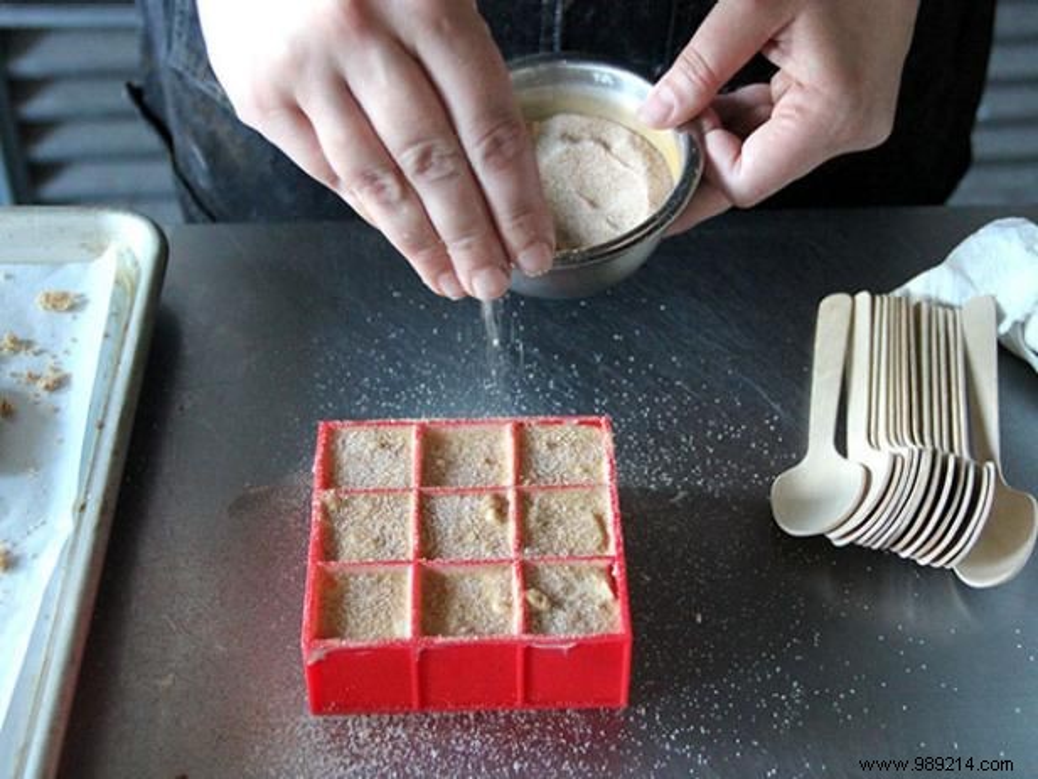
the small metal bowl at pixel [614, 105] z-depth (mm): 752
required jaw opening for the small metal bowl at pixel [614, 105] (mm): 86
required jaw opening for the biscuit square at pixel [570, 599] (mm): 32
the square silicone mold at pixel [467, 565] width (real) (mm): 107
the wooden spoon at pixel [1008, 503] depth (mm): 710
